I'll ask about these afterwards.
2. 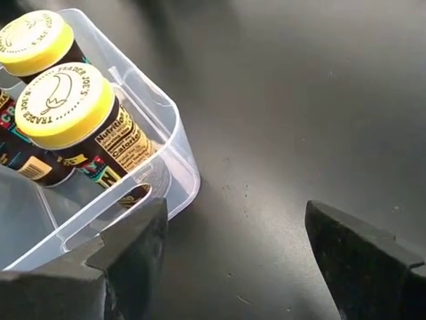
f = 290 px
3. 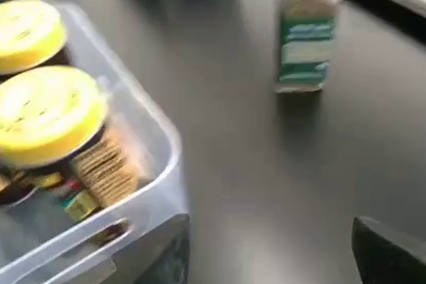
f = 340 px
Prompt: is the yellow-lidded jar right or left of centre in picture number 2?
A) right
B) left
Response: B

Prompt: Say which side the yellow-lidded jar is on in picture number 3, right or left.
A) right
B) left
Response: B

